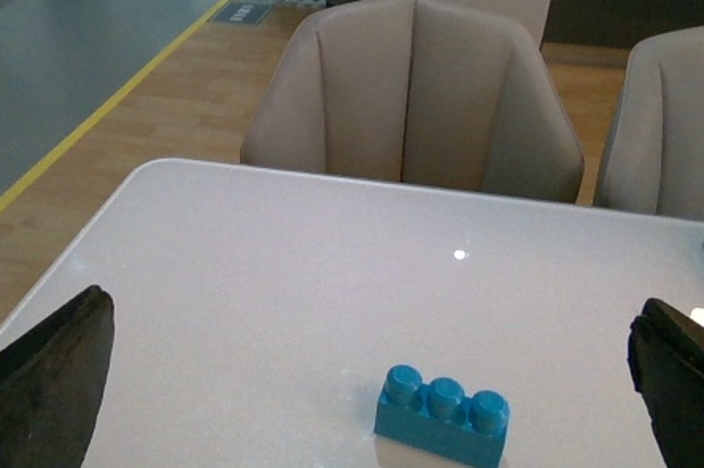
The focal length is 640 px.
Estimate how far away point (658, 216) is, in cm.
84.6
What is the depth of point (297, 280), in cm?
66.0
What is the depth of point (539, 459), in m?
0.47
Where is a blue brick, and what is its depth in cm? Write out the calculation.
Pixel: (442, 421)
Edge pixels: (379, 394), (505, 436)
Size in the image = √((505 - 379)² + (436 - 394)²) = 133 px
Actual size ≈ 9.1 cm
Distance from the camera = focal length × actual size / size in the image = 640 × 9.1 / 133 = 43.8 cm
